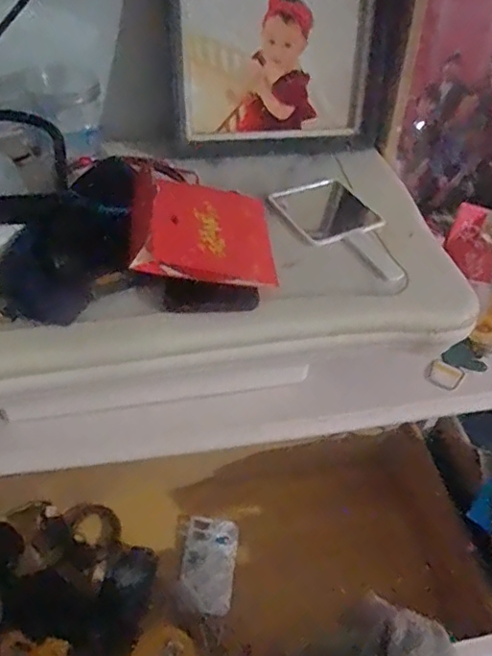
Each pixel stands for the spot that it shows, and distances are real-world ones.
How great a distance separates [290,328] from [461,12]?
39.2cm

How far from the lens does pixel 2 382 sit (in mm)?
433

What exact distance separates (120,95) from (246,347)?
307mm

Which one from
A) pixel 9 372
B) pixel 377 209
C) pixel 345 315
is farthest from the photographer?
pixel 377 209

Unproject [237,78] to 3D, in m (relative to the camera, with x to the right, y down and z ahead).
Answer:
(-0.009, -0.265, 0.604)

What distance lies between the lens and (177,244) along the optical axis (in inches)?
18.83

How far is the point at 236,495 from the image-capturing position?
0.644 meters

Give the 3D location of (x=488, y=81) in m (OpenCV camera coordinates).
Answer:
(0.277, -0.282, 0.649)

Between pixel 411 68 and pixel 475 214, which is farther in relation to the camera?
pixel 475 214

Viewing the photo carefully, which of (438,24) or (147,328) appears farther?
(438,24)

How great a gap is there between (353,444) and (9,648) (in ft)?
1.294

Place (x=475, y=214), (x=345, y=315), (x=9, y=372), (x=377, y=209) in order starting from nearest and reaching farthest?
(x=9, y=372), (x=345, y=315), (x=377, y=209), (x=475, y=214)

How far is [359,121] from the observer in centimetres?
64.0

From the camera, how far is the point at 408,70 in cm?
61.4

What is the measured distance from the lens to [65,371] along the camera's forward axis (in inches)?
17.40

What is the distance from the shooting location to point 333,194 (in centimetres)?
72.8

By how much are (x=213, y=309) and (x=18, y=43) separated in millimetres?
321

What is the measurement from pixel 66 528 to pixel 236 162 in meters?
0.431

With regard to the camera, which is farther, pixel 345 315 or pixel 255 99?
pixel 255 99

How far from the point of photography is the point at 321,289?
0.499m

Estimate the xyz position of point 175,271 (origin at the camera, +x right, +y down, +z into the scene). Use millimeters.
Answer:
(-57, -46, 464)

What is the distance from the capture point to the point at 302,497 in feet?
2.094

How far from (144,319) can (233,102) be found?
29.2 centimetres
